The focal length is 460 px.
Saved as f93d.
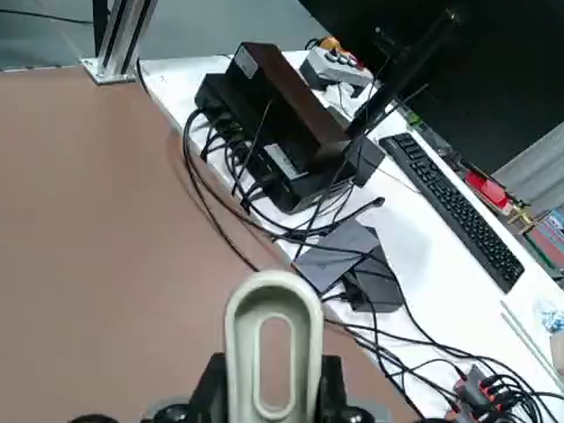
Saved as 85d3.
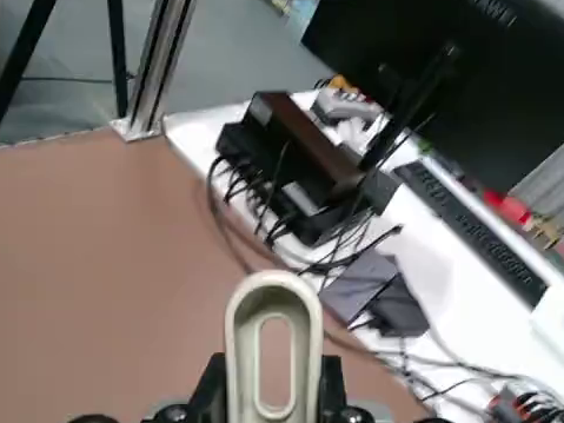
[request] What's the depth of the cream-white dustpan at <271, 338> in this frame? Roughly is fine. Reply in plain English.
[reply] The cream-white dustpan at <271, 338> is at a depth of 0.60 m.
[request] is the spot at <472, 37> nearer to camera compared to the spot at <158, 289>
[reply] No.
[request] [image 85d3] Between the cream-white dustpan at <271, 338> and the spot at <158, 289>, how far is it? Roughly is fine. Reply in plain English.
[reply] distance from the spot at <158, 289> to the cream-white dustpan at <271, 338> is roughly 0.16 m
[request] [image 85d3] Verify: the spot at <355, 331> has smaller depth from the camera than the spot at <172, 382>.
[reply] No.
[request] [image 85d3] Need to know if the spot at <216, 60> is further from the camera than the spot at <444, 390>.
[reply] Yes.
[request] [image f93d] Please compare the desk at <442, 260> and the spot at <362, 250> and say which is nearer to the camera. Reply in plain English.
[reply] Looking at the desk at <442, 260> and the spot at <362, 250>, the camera sits closer to the spot at <362, 250>.
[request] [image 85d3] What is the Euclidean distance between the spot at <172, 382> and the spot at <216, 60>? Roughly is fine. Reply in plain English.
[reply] Measured in 3D, the distance from the spot at <172, 382> to the spot at <216, 60> is 2.55 m.
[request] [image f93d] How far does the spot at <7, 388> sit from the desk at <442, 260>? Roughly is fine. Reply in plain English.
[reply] The desk at <442, 260> and the spot at <7, 388> are 0.76 m apart.
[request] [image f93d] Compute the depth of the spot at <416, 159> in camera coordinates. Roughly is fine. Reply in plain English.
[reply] From the lens, the spot at <416, 159> is about 1.09 m away.
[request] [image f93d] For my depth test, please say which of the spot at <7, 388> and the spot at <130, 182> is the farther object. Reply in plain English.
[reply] In terms of distance to the camera, between the spot at <7, 388> and the spot at <130, 182> the larger belongs to the spot at <130, 182>.
